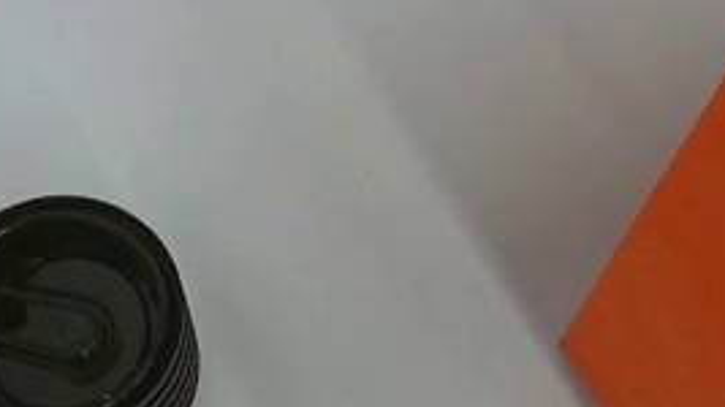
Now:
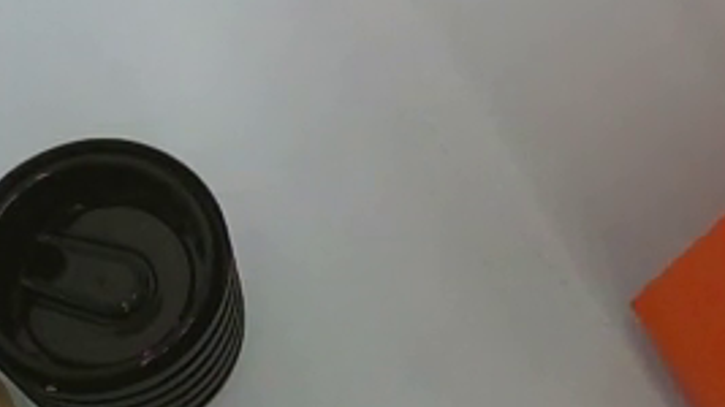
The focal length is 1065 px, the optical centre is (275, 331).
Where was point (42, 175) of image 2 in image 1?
[1, 232]
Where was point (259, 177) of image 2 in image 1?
[209, 224]
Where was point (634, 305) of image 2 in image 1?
[564, 335]
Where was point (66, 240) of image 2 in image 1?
[26, 292]
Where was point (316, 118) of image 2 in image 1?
[261, 166]
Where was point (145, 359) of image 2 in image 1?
[105, 404]
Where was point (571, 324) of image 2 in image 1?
[507, 355]
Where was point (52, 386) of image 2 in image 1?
out of view
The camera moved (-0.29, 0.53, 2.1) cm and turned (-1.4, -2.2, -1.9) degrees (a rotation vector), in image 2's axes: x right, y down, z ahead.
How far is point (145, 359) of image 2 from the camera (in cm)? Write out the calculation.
Same point in image 1: (105, 404)
Lens distortion: small
With the camera's turn undone = (105, 404) rotated by (1.4, 2.2, 1.9) degrees = (145, 373)
Disparity in y = 373 - 359 = 14 px
Pixels from centre = 373 - 331 = 42 px
Depth = (focal length * move down - pixels from centre * move ahead) / disparity = (1065 * 0.53 - 42 * 2.1) / 14 = (564.45 - 88.2) / 14 = 476.25 / 14 = 34.0 cm
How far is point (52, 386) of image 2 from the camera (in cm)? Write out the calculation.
Same point in image 1: out of view, so can't triangulate
Estimated depth ≈ 33.1 cm
